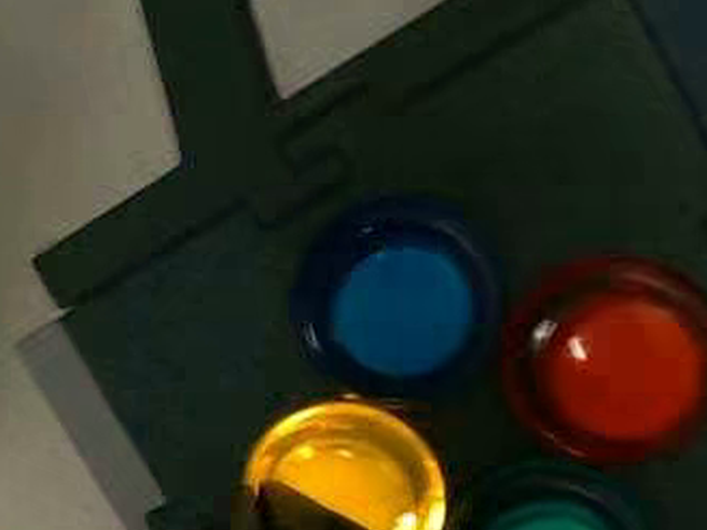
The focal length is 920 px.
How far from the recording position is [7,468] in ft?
0.782

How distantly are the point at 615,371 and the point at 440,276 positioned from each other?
28 mm

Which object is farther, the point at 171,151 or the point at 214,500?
the point at 171,151

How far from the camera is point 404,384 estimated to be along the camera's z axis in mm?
141

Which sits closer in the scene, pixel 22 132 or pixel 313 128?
pixel 313 128

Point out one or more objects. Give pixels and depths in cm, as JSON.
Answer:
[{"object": "yellow button", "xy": [350, 475], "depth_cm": 14.3}]

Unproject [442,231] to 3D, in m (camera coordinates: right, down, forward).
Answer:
(0.012, -0.005, 0.141)

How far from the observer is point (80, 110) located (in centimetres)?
22.9

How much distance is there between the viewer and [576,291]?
0.141 m

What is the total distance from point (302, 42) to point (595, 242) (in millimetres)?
112

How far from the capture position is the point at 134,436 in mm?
149

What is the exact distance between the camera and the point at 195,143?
0.145 m

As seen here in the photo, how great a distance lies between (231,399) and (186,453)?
12 mm

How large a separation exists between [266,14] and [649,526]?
147mm

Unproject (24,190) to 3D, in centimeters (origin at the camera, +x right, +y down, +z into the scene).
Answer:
(-8.6, -2.0, 23.1)

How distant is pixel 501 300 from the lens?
0.145m

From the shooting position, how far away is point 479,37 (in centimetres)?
14.3

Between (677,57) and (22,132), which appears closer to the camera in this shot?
(677,57)
